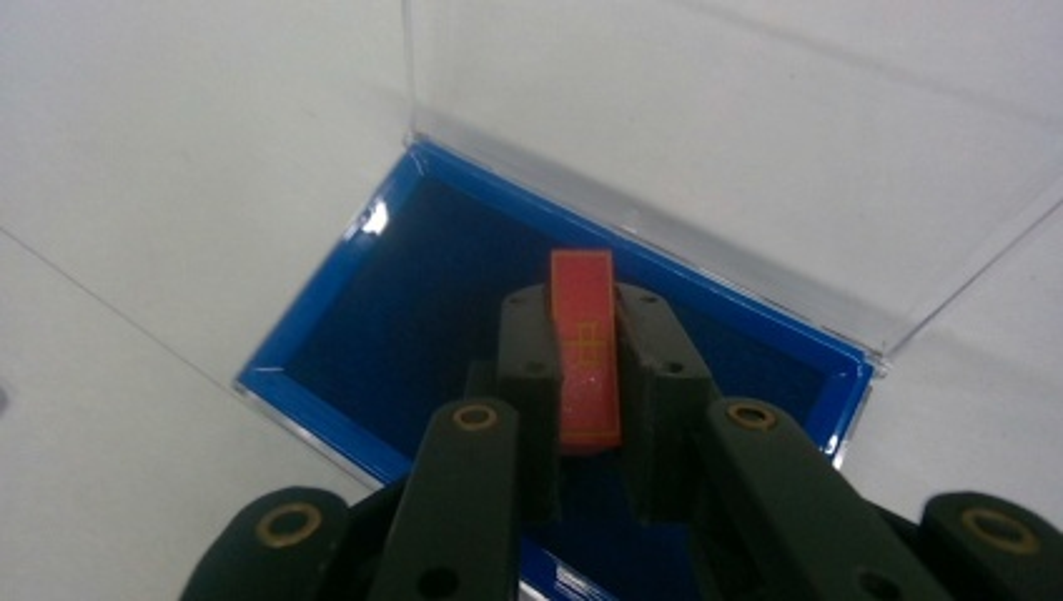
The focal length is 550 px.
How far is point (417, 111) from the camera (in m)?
0.182
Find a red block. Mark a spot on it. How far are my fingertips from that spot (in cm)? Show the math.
Where the fingertips would meet: at (573, 331), depth ≈ 11.2 cm
Red block: at (580, 269), depth ≈ 9.8 cm
Ahead = object depth − fingertip depth = 9.8 − 11.2 = -1.4 cm
Right of the fingertips ≈ 0.0 cm
Down from the fingertips ≈ -1.2 cm
Total distance = √(ahead² + right² + down²) = √((-1.4)² + 0.0² + (-1.2)²) = 1.8 cm
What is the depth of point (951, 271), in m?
0.147
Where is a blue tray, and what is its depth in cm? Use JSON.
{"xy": [357, 369], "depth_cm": 13.7}
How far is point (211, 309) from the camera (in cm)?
16.4
